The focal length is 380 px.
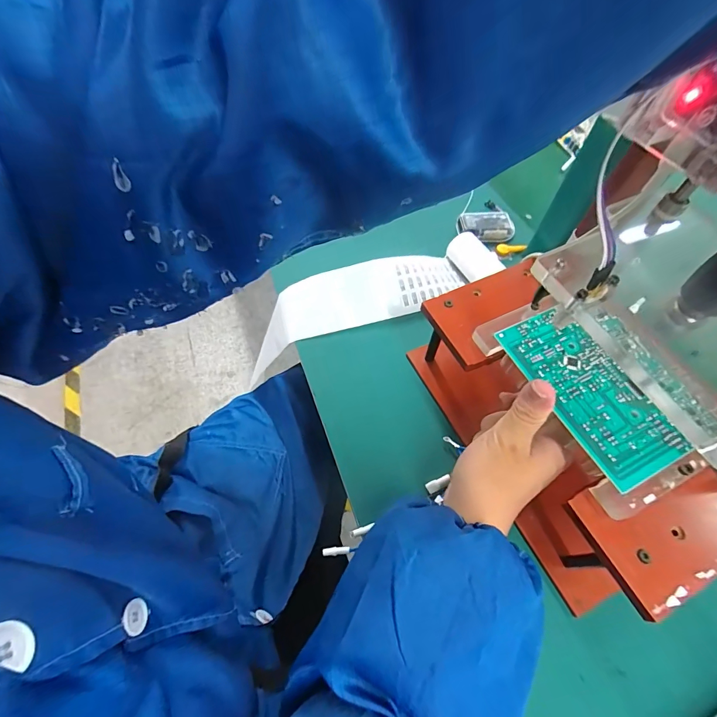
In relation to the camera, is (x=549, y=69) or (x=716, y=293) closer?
(x=549, y=69)

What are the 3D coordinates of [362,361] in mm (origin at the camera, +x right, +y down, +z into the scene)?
(5, 3, 401)

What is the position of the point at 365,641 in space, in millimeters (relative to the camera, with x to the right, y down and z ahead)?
(4, 157, 208)

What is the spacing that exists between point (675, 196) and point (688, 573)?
227 millimetres

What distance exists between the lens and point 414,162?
111mm

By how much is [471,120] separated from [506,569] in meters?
0.23

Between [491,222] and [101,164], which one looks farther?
[491,222]

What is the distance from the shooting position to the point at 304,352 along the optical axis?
1.322 feet

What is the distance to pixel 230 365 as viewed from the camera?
4.092 feet

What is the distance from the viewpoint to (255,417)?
0.54 metres

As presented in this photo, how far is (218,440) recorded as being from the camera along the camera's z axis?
0.52 meters

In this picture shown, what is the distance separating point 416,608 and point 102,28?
281mm

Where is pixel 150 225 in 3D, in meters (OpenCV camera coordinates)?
(-0.074, -0.048, 0.135)

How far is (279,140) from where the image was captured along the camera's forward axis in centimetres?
10.7

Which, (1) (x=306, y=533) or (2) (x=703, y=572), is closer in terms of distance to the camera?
(2) (x=703, y=572)

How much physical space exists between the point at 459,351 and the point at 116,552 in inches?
10.22

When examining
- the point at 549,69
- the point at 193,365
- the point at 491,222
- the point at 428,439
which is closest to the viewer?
the point at 549,69

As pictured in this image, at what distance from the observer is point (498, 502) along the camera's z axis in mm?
256

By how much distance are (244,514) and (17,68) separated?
42.1cm

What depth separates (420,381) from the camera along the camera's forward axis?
39.9 centimetres

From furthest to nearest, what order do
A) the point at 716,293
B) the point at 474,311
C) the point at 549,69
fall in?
the point at 474,311 → the point at 716,293 → the point at 549,69

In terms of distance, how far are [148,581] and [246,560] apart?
0.646ft

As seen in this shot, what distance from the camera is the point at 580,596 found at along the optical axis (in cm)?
28.9
